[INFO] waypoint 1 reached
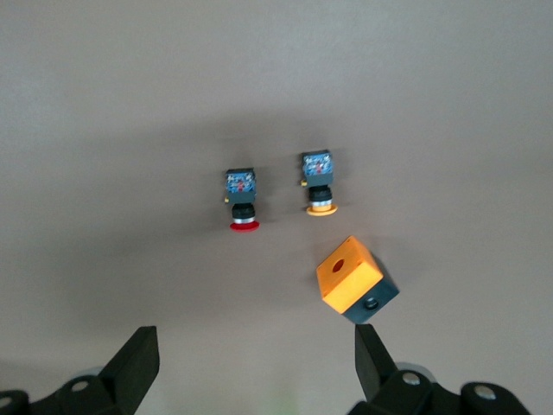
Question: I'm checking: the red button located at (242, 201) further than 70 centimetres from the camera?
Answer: no

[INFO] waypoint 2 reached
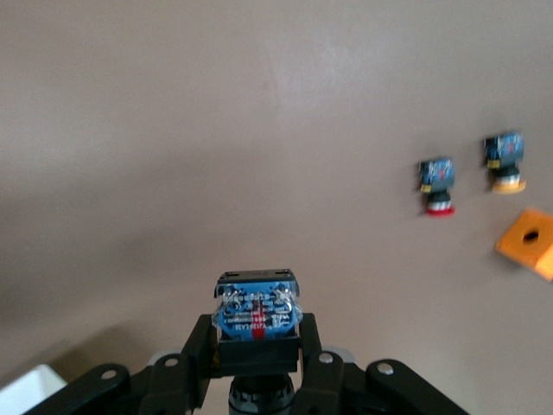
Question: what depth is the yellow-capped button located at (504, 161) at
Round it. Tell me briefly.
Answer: The yellow-capped button located at (504, 161) sits about 44 centimetres away.

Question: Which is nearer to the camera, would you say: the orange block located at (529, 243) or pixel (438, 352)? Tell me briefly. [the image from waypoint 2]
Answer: The orange block located at (529, 243) sits closer.

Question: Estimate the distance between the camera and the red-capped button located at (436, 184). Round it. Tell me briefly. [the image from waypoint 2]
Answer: Roughly 44 centimetres from the viewpoint.

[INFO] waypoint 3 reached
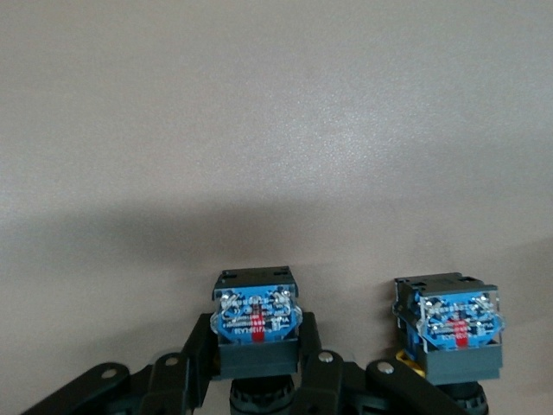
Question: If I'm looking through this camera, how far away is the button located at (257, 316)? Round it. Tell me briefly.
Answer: 13 centimetres.

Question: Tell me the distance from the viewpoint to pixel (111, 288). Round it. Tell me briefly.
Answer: Roughly 16 centimetres from the viewpoint.

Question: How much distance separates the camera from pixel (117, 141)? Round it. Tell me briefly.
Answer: Somewhere near 15 centimetres.

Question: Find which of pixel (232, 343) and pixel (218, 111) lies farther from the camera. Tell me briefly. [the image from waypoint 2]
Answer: The farther one is pixel (218, 111).

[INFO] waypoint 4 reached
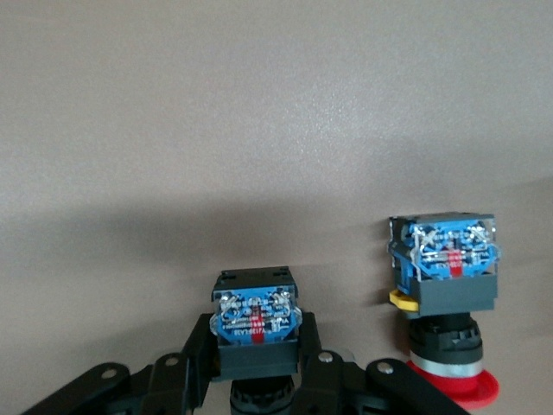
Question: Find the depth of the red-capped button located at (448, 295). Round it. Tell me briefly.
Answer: Depth: 13 centimetres.

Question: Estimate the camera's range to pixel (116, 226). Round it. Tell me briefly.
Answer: I'd estimate 15 centimetres.

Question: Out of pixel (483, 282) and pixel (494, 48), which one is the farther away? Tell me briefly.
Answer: Pixel (494, 48).

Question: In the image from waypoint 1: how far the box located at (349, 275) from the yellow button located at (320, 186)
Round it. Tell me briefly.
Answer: I get 11 centimetres.

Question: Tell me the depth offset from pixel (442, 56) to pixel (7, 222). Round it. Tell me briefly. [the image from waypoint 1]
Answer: Pixel (7, 222) sits 7 centimetres further back.

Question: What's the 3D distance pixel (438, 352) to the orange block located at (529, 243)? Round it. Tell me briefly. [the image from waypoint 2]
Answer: Best guess: 23 centimetres.

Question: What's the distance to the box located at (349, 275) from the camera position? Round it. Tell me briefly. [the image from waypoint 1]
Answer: Depth: 40 centimetres.

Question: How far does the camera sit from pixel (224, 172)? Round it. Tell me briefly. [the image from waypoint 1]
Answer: Roughly 43 centimetres.

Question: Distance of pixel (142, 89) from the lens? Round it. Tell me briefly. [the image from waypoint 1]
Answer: 39 centimetres.

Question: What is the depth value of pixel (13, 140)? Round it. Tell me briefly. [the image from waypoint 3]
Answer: Around 15 centimetres.

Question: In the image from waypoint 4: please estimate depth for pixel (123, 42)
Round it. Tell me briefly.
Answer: Close to 15 centimetres.

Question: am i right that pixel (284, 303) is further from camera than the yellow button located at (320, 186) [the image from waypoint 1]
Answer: yes

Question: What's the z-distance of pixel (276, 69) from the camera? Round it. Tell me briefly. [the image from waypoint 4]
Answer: Close to 15 centimetres.

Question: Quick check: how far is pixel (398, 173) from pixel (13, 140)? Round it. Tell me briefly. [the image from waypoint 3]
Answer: 18 centimetres

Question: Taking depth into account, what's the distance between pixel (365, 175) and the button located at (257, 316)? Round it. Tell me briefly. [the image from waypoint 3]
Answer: It's about 8 centimetres.

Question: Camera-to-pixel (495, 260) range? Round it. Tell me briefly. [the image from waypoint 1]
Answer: It's 47 centimetres away.

